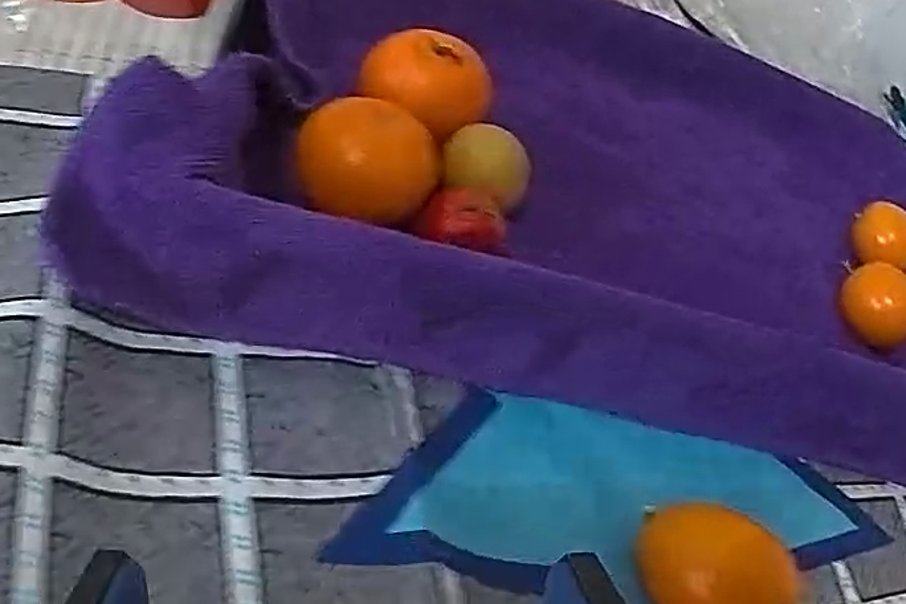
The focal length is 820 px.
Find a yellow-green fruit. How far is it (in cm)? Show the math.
Pixel: (488, 159)
Opposite edges: (445, 144), (529, 180)
Size in the image = sqrt((529 - 445)^2 + (180 - 144)^2) = 91 px
Real size ≈ 2.7 cm
Depth = focal length * real size / size in the image = 820 * 2.7 / 91 = 24.3 cm
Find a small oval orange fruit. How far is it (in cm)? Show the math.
Pixel: (362, 154)
Opposite edges: (296, 143), (439, 176)
Size in the image = sqrt((439 - 296)^2 + (176 - 143)^2) = 147 px
Real size ≈ 4.0 cm
Depth = focal length * real size / size in the image = 820 * 4.0 / 147 = 22.3 cm
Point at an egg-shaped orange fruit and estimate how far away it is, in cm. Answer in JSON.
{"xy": [715, 572], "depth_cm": 15.6}
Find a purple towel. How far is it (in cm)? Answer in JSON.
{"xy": [664, 237], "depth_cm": 26.5}
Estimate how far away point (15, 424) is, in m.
0.158
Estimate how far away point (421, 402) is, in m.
0.195
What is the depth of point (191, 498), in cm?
16.3
